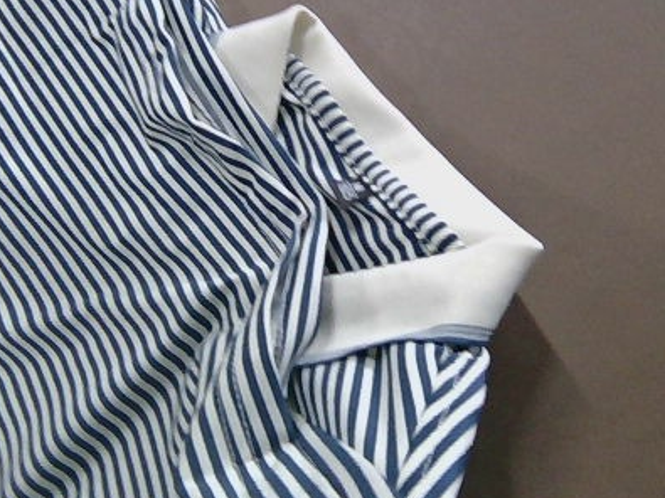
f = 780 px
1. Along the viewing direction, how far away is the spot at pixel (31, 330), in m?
The spot at pixel (31, 330) appears at a camera distance of 0.325 metres.
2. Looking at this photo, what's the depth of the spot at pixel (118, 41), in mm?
Along the camera's viewing axis, the spot at pixel (118, 41) is 338 millimetres out.
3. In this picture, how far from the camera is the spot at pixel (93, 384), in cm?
From where the picture was taken, the spot at pixel (93, 384) is about 31.0 centimetres away.
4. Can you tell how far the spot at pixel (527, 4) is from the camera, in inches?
From the lens, the spot at pixel (527, 4) is about 12.6 inches away.
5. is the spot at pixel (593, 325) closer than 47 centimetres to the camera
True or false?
True.
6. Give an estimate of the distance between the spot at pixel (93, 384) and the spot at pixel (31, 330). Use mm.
The real-world distance between the spot at pixel (93, 384) and the spot at pixel (31, 330) is approximately 39 millimetres.
